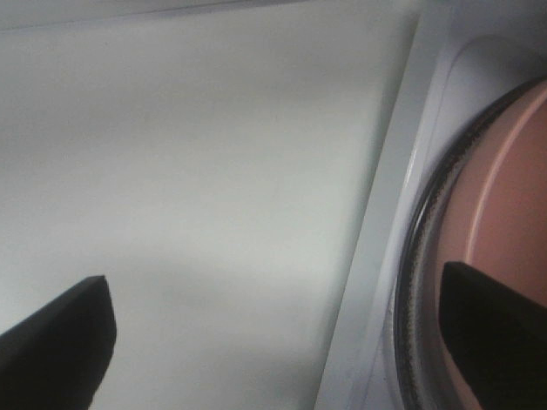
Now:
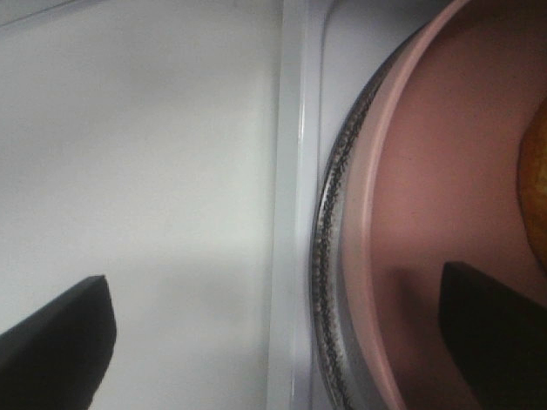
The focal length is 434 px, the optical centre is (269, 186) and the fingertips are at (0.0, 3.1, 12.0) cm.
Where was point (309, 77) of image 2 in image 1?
[434, 93]
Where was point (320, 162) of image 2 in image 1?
[426, 169]
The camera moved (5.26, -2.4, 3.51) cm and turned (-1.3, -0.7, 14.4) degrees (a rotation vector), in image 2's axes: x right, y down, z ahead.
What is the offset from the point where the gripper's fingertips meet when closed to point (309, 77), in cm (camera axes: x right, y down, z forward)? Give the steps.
Same point in image 1: (434, 93)
Lens distortion: small
With the camera's turn undone = (434, 93) rotated by (1.3, 0.7, -14.4) degrees = (411, 43)
Disparity in x = 411 - 309 = 102 px
Pixels from centre = 411 - 269 = 142 px
Depth = (focal length * move right - pixels from centre * move ahead) / disparity = (434 * 5.26 - 142 * 3.51) / 102 = (2282.84 - 498.42) / 102 = 1784.42 / 102 = 17.5 cm
Right of the camera = (x - centre x) * depth / focal length = (309 - 269) * 17.5 / 434 = 1.6 cm
Down from the camera = (y - centre y) * depth / focal length = (77 - 186) * 17.5 / 434 = -4.4 cm
From the fingertips = (right, down, depth) - fingertips = (1.6, -4.4, 17.5) - (0.0, 3.1, 12.0) = (1.6, -7.5, 5.5) cm
Between the fingers? no
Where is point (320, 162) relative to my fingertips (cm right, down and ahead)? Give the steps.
Same point in image 1: (426, 169)
Lens distortion: small
With the camera's turn undone = (426, 169) rotated by (1.3, 0.7, -14.4) degrees = (422, 120)
Disparity in x = 422 - 320 = 102 px
Pixels from centre = 422 - 269 = 153 px
Depth = (focal length * move right - pixels from centre * move ahead) / disparity = (434 * 5.26 - 153 * 3.51) / 102 = (2282.84 - 537.03) / 102 = 1745.81 / 102 = 17.1 cm
Right of the camera = (x - centre x) * depth / focal length = (320 - 269) * 17.1 / 434 = 2.0 cm
Down from the camera = (y - centre y) * depth / focal length = (162 - 186) * 17.1 / 434 = -0.9 cm
From the fingertips = (right, down, depth) - fingertips = (2.0, -0.9, 17.1) - (0.0, 3.1, 12.0) = (2.0, -4.0, 5.1) cm
Between the fingers? no
